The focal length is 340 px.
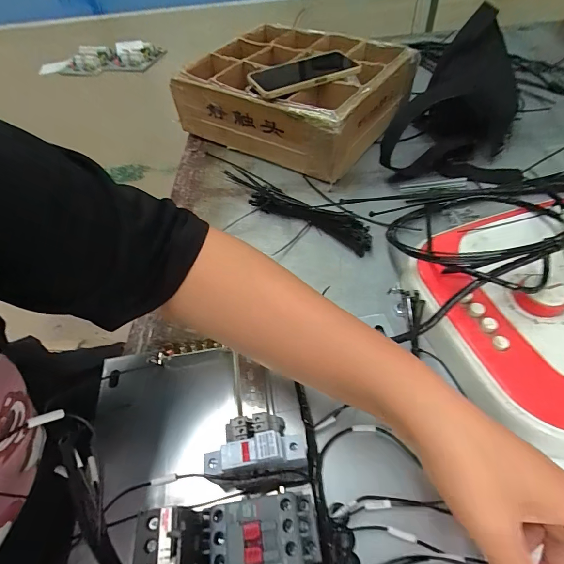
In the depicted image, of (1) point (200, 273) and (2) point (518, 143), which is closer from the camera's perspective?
(1) point (200, 273)

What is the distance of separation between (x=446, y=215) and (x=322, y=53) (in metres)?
0.357

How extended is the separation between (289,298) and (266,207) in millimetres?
284

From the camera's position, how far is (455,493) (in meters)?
0.191

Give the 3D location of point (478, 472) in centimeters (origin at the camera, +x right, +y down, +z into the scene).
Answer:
(10.9, 10.5, 19.0)

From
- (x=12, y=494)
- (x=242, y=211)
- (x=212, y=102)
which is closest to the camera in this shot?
(x=12, y=494)

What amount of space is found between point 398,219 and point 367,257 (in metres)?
0.073

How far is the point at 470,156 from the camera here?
53.5 centimetres

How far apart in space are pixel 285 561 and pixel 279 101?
0.510 metres

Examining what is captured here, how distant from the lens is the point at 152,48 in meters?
2.221

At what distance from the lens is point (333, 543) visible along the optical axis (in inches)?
10.09

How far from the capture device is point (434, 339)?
1.079 ft

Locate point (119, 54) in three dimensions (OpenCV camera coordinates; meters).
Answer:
(-1.021, -1.432, 2.161)

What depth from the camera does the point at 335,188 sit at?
528 mm

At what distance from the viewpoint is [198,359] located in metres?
0.375

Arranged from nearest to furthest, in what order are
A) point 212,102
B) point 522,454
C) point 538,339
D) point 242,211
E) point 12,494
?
point 522,454
point 12,494
point 538,339
point 242,211
point 212,102

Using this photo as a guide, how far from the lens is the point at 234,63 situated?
0.593 m

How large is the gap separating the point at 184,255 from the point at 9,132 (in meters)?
0.123

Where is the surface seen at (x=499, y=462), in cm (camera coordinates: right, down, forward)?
(12.2, 10.1, 19.2)

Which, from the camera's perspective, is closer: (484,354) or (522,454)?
(522,454)

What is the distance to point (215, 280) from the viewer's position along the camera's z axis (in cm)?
25.4

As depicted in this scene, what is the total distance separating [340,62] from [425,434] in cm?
60.1

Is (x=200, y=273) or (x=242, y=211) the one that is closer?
(x=200, y=273)
